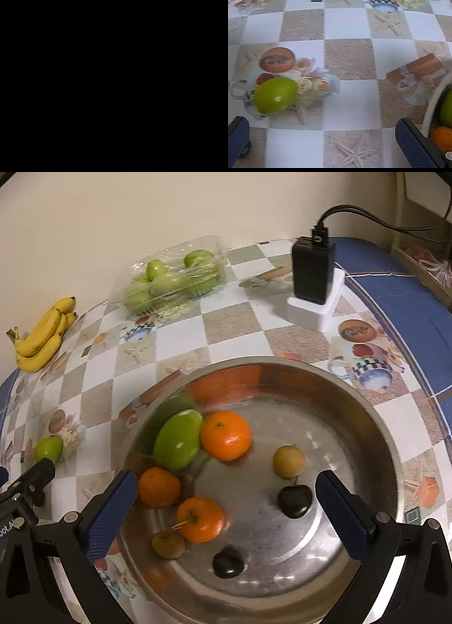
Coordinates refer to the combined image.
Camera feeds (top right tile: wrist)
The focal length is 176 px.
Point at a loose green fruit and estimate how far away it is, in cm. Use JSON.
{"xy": [276, 95], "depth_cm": 17.7}
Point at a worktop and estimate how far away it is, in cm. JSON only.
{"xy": [346, 25], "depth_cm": 25.0}
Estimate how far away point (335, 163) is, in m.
0.17
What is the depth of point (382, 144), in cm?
17.2
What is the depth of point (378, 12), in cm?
25.9
